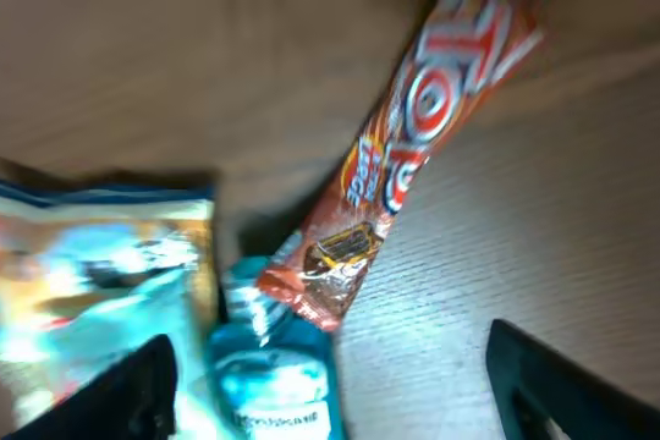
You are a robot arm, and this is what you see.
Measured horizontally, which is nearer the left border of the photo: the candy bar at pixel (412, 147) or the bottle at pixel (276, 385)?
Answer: the bottle
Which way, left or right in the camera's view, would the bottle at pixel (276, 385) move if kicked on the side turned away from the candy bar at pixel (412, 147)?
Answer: right
